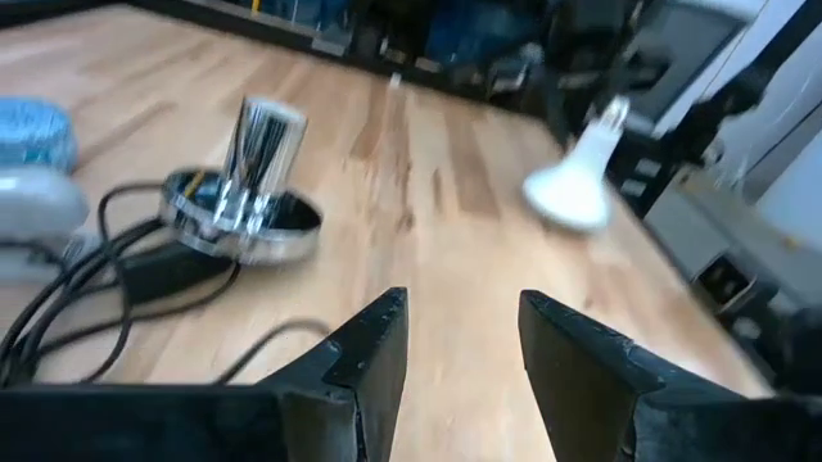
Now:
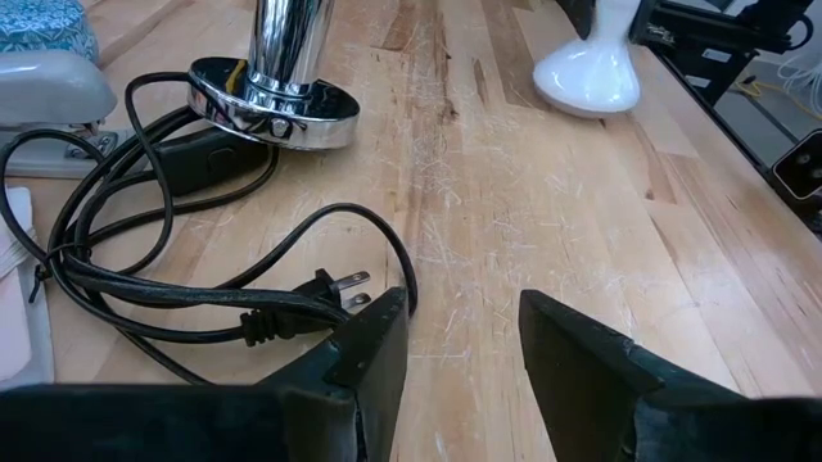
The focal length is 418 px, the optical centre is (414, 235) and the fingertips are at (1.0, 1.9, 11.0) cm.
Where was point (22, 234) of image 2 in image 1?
out of view
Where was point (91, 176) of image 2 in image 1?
[51, 286]
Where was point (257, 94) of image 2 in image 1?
[227, 205]
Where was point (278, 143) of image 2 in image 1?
[242, 255]
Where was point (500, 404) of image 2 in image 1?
out of view
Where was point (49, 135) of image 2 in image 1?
[15, 244]
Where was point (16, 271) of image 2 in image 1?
out of view
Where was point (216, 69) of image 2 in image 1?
[190, 181]
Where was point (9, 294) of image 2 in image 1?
out of view
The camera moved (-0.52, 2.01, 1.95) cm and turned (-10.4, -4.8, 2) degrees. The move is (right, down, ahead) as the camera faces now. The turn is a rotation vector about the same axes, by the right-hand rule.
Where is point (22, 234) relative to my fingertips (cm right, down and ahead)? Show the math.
In image 1: out of view, so can't triangulate
Depth by eye ≈ 16.7 cm
Right of the camera ≈ -15.9 cm
Down from the camera ≈ 0.0 cm
From the fingertips = (right, down, depth) − fingertips = (-15.9, 0.0, 16.7) − (1.0, 1.9, 11.0) = (-16.9, -1.9, 5.7) cm
Is that point where the fingertips would close? no
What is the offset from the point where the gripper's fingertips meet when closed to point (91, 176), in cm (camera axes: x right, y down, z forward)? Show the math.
In image 1: (51, 286)
Lens distortion: small
With the camera's turn undone = (51, 286) rotated by (10.4, 4.8, -2) degrees = (111, 220)
Shift in y = 220 − 176 = 44 px
Pixels from centre = 220 − 235 = -15 px
Depth = (focal length × move down − pixels from centre × move ahead) / shift = (418 × 2.01 − (-15) × 1.95) / 44 = (840.18 − (-29.25)) / 44 = 869.43 / 44 = 19.8 cm
Right of the camera ≈ -15.5 cm
Down from the camera ≈ -2.8 cm
From the fingertips = (right, down, depth) − fingertips = (-15.5, -2.8, 19.8) − (1.0, 1.9, 11.0) = (-16.5, -4.7, 8.8) cm
Is that point where the fingertips would close? no
